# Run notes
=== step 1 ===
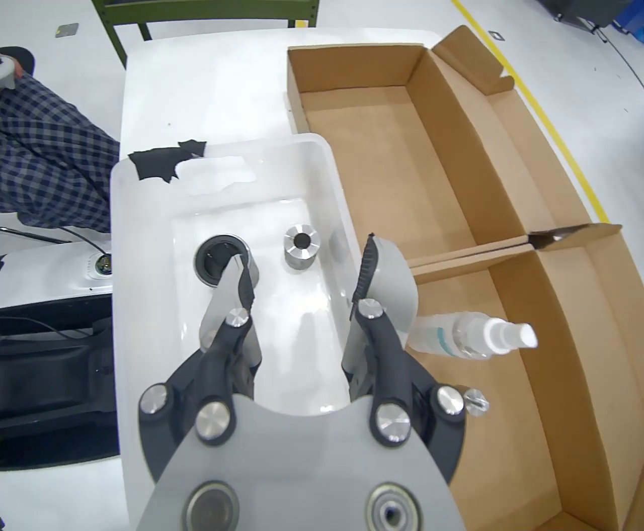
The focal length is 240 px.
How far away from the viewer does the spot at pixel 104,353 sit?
512 millimetres
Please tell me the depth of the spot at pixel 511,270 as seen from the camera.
278 millimetres
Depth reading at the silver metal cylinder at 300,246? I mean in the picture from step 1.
249 millimetres
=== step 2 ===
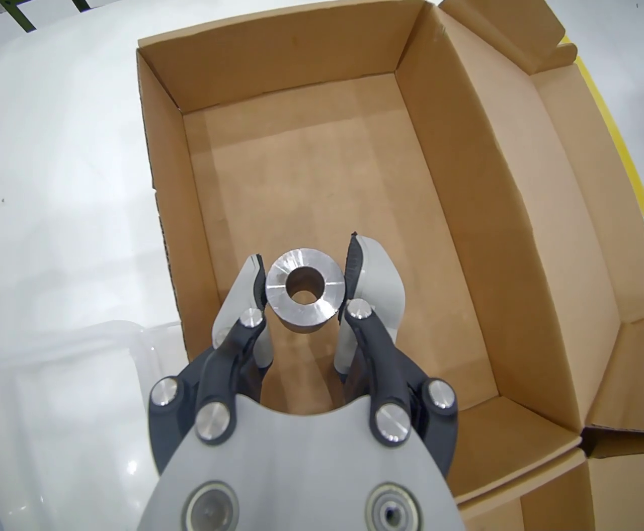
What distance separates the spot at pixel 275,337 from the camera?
186 millimetres
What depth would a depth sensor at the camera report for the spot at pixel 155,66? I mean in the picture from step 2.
159 millimetres
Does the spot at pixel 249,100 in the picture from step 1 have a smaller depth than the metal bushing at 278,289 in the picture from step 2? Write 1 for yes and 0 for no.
0
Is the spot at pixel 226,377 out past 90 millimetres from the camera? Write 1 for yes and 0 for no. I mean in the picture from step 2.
0
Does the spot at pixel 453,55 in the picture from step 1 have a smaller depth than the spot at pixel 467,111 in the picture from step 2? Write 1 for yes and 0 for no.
0
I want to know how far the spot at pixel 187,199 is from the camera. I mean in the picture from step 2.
174 millimetres
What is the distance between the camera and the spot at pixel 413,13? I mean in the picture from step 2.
169 millimetres
